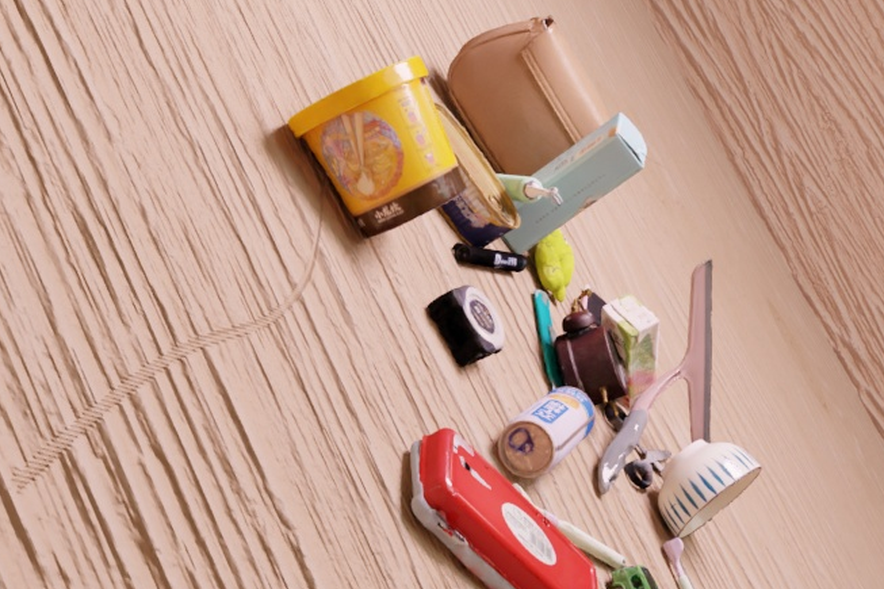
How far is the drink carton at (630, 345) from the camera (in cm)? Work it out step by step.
Edge pixels: (607, 301), (633, 406)
True size ~ 11.3 cm
Apparent size = sqrt((633 - 607)**2 + (406 - 301)**2) = 108 px
Focal length ~ 1240 px
Depth = focal length * true size / apparent size = 1240 * 11.3 / 108 = 129.7 cm
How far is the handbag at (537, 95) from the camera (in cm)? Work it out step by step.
Edge pixels: (483, 32), (556, 156)
True size ~ 16.4 cm
Apparent size = sqrt((556 - 483)**2 + (156 - 32)**2) = 144 px
Depth = focal length * true size / apparent size = 1240 * 16.4 / 144 = 141.2 cm
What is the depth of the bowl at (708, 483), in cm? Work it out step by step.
Edge pixels: (664, 524), (749, 453)
True size ~ 11.6 cm
Apparent size = sqrt((749 - 664)**2 + (524 - 453)**2) = 111 px
Depth = focal length * true size / apparent size = 1240 * 11.6 / 111 = 129.6 cm
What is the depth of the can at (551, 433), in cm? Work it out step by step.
Edge pixels: (502, 466), (591, 401)
True size ~ 9.7 cm
Apparent size = sqrt((591 - 502)**2 + (466 - 401)**2) = 110 px
Depth = focal length * true size / apparent size = 1240 * 9.7 / 110 = 109.3 cm
